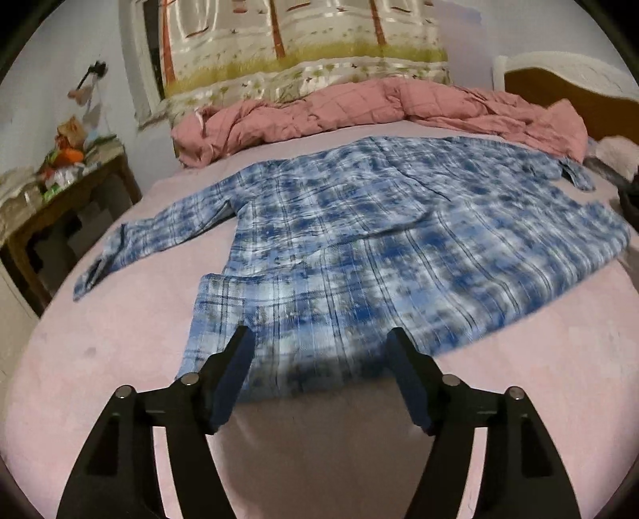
depth of the bed near (119, 339)
Round it.
Answer: I'd estimate 8 inches.
Distance of the surface at (129, 356) from the lens? Round it.
Answer: Looks like 7 inches.
Please tell me the depth of the surface at (362, 252) as seen from the camera. Round it.
Answer: Around 9 inches.
